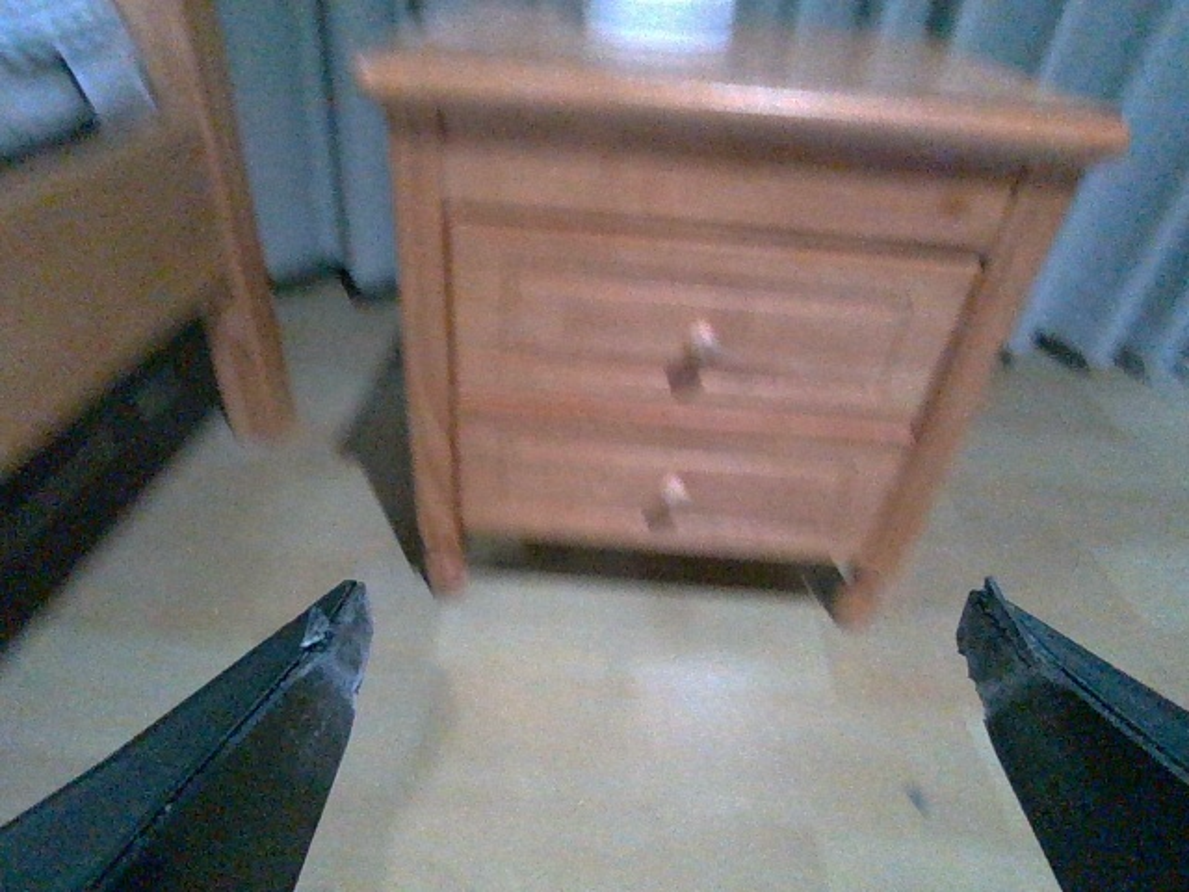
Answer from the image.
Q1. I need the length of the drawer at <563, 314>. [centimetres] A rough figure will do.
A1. Roughly 37 cm.

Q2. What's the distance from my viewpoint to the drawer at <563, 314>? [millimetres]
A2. Roughly 549 mm.

